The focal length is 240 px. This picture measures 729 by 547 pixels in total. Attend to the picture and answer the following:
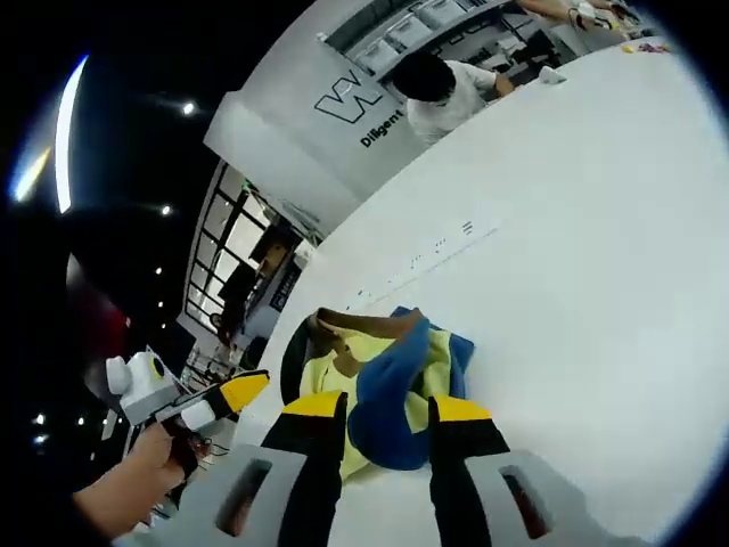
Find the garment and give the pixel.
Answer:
(342,359)

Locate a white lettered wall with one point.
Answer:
[353,108]

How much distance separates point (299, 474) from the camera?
5.3 cm
